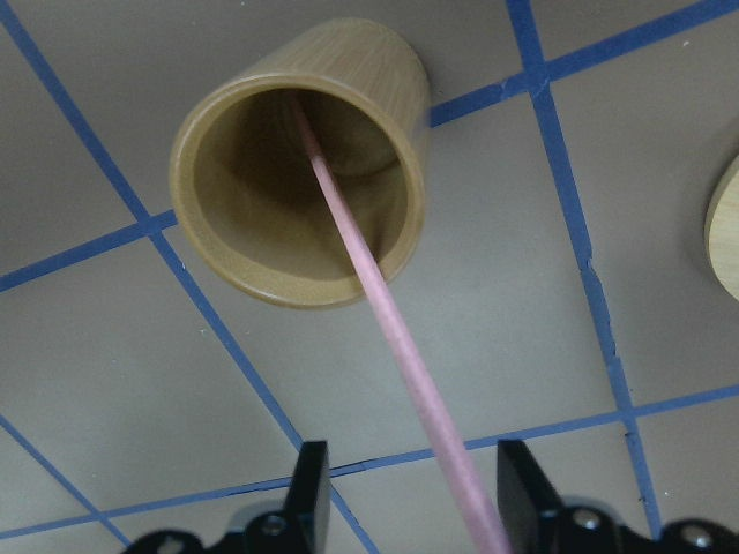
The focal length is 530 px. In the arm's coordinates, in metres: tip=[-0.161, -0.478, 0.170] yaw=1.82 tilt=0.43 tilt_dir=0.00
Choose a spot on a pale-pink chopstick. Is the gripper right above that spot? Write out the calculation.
Pale-pink chopstick: at (480, 518)
Spot straight below the gripper: (425, 235)
Gap right in the image ~ 0.018 m
Gap up in the image ~ 0.012 m (measured in the arm's xy plane; from this camera angle, the point appears below the landing spot)
Image right, in the arm's axes = (cos(yaw), sin(yaw)) = (cos(1.82), sin(1.82)) = (-0.247, 0.969)
Image up, in the arm's axes = (-sin(yaw), cos(yaw)) = (-0.969, -0.247)
Move = gap right * image right + gap up * image up = 0.018 * (-0.247, 0.969) + 0.012 * (-0.969, -0.247) = (-0.016, 0.014) m
Goal = tip + move = (-0.161, -0.478) + (-0.016, 0.014) = (-0.177, -0.464) m
Length of the move = sqrt((-0.016)**2 + 0.014**2) = 0.021 m
Lined up (within 0.02 m)? 0.021 >= 0.02, so no
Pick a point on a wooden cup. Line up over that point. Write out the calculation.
Wooden cup: at (249, 204)
Spot straight below the gripper: (425, 235)
Gap right in the image ~ -0.069 m
Gap up in the image ~ 0.052 m
Image right, in the arm's axes = (cos(yaw), sin(yaw)) = (cos(1.82), sin(1.82)) = (-0.247, 0.969)
Image up, in the arm's axes = (-sin(yaw), cos(yaw)) = (-0.969, -0.247)
Move = gap right * image right + gap up * image up = -0.069 * (-0.247, 0.969) + 0.052 * (-0.969, -0.247) = (-0.033, -0.080) m
Goal = tip + move = (-0.161, -0.478) + (-0.033, -0.080) = (-0.194, -0.558) m
Length of the move = sqrt((-0.033)**2 + (-0.080)**2) = 0.087 m
Lined up before the move (within 0.02 m)? 0.087 >= 0.02, so no
